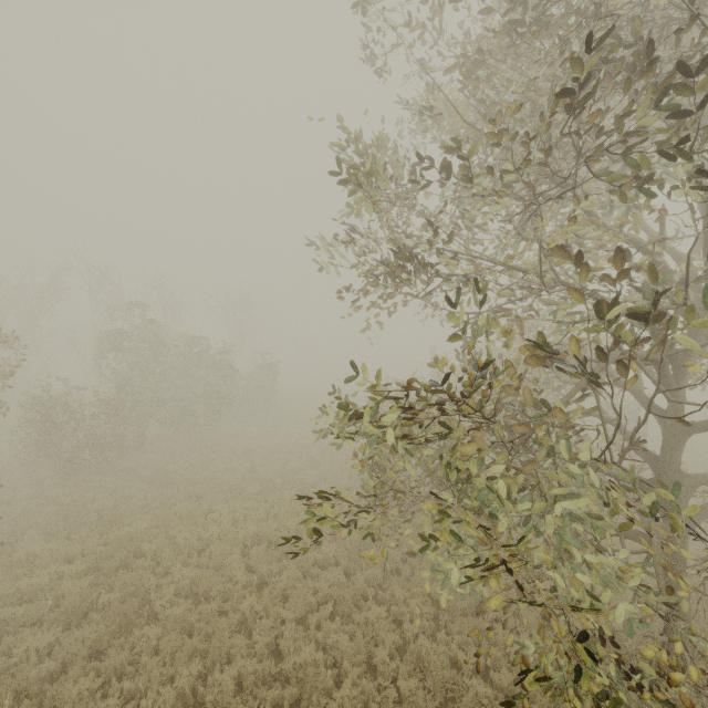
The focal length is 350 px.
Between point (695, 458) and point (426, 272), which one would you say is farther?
point (695, 458)

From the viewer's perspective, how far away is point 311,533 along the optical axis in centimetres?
400

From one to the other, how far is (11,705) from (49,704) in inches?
22.5

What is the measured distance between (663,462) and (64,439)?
67.4ft

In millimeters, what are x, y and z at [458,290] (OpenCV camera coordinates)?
(974, -592, 3297)

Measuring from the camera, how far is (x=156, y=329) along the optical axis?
18.9 metres

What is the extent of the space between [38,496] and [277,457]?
9606mm

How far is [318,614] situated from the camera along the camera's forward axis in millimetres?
8500

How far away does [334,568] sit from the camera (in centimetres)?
1009

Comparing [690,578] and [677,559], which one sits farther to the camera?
[690,578]

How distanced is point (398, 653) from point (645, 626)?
618 cm

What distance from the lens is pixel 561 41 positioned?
11.5ft

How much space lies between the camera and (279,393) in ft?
113

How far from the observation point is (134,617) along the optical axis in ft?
26.1

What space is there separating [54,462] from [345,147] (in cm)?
1826

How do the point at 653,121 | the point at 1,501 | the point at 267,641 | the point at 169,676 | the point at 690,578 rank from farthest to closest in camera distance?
the point at 1,501, the point at 690,578, the point at 267,641, the point at 169,676, the point at 653,121

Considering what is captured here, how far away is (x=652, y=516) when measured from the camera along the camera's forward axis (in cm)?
319

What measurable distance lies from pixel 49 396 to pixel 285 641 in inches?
578

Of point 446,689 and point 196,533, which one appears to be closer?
point 446,689

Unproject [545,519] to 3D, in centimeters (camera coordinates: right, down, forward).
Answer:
(209, 180, 386)

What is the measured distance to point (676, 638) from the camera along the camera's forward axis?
2773mm

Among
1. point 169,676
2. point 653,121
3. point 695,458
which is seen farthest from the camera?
point 695,458

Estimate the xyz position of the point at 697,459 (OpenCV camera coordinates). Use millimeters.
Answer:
(18481, 5684, 19047)
